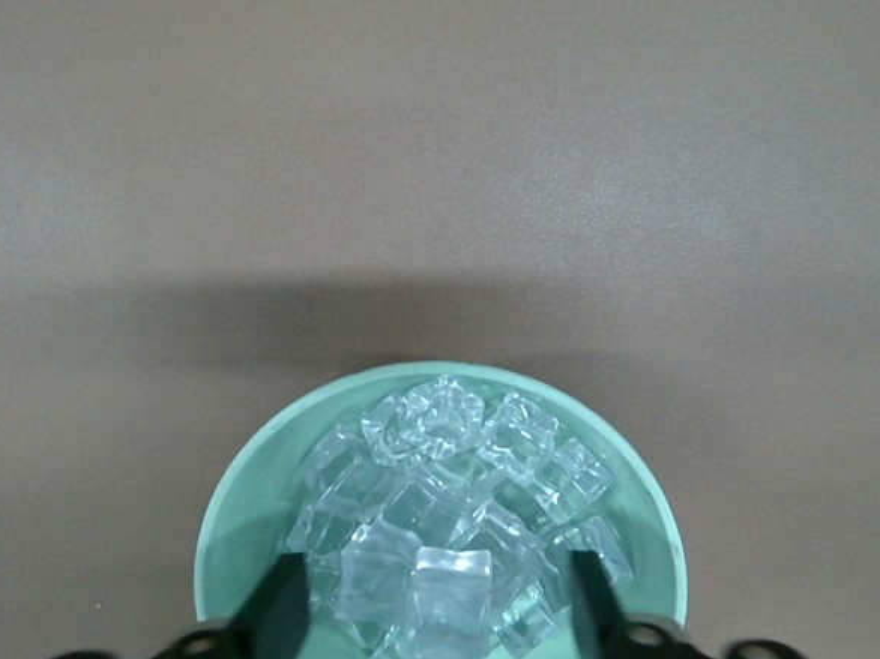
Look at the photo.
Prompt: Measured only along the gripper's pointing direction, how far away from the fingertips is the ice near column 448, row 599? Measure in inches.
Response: 0.6 in

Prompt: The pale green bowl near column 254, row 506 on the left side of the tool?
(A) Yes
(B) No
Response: A

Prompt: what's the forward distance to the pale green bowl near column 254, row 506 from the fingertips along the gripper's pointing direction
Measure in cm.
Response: 0.9 cm

